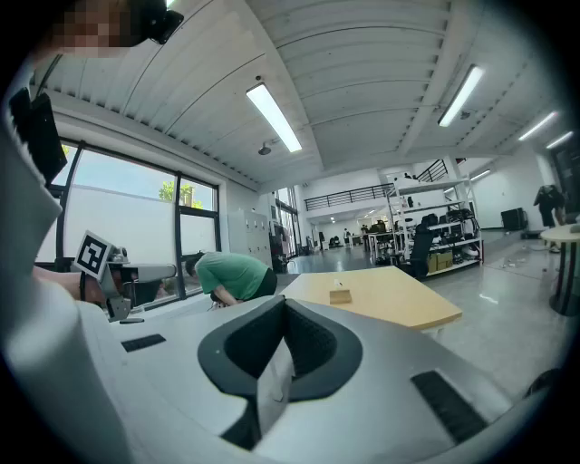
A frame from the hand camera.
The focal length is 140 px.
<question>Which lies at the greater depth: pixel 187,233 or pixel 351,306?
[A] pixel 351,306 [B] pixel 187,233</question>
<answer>[B] pixel 187,233</answer>
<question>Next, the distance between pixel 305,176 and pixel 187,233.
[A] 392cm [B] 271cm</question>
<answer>[B] 271cm</answer>
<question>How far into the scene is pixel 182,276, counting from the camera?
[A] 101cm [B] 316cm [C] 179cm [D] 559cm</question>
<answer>[C] 179cm</answer>
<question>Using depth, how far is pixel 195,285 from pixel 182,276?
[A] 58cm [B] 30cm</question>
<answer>[B] 30cm</answer>
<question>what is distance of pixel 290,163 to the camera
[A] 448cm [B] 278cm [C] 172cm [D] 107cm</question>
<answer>[B] 278cm</answer>
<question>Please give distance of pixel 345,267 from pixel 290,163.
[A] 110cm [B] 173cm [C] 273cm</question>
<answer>[C] 273cm</answer>
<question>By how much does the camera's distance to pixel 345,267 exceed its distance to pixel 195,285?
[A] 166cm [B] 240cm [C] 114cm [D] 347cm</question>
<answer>[C] 114cm</answer>
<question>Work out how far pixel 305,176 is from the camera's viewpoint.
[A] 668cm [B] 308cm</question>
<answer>[B] 308cm</answer>
